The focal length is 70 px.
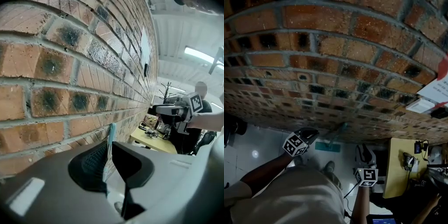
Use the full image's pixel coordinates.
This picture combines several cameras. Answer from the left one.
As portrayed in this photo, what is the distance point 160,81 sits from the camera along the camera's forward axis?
308.5 centimetres

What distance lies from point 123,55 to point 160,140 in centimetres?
105.2

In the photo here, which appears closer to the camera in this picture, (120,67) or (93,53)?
(93,53)

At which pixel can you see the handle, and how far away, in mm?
(111, 133), 281 mm

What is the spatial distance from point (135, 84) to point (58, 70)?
386 millimetres

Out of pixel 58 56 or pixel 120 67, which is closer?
pixel 58 56

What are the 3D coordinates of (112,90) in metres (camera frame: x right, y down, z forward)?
(0.003, -0.069, 0.209)

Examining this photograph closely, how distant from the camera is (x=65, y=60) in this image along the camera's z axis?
0.077 meters

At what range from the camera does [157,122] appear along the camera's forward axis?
1373 millimetres

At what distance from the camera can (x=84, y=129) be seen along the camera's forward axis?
0.538 ft

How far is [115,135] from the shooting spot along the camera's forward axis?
1.234 ft

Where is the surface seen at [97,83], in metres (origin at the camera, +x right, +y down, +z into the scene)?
(-0.035, -0.068, 0.149)

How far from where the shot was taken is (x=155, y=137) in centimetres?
83.2

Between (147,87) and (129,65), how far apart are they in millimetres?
623

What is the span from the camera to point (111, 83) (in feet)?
0.629

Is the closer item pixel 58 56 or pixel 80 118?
pixel 58 56

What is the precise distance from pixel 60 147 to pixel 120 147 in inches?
5.32

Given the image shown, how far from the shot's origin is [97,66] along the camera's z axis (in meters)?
0.130
